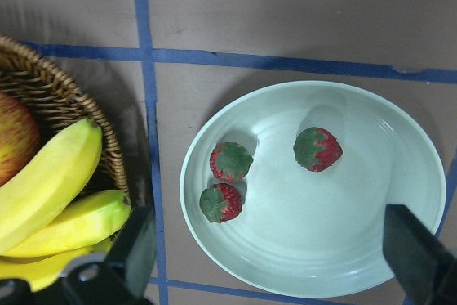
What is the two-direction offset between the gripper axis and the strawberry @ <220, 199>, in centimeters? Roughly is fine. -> Move 3 centimetres left and 5 centimetres down.
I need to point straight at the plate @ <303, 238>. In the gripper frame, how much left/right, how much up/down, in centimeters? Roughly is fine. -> The gripper should go 4 centimetres right and 10 centimetres down.
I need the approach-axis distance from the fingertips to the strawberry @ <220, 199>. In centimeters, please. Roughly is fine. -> 13 centimetres in the pointing direction.
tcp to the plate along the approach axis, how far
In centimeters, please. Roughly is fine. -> 15 centimetres in the pointing direction.
